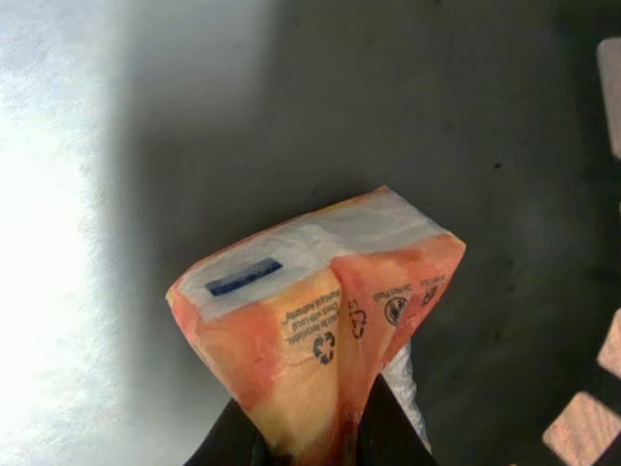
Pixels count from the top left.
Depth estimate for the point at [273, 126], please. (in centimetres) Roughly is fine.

Roughly 9 cm.

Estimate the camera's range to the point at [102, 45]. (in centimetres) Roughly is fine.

8 cm, roughly.

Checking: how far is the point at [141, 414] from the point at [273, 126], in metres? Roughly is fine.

~0.07 m

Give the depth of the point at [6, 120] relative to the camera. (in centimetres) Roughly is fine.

I'd estimate 8 cm.

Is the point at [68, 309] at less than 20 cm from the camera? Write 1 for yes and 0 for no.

1

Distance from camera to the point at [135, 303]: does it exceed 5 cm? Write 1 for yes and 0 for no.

1

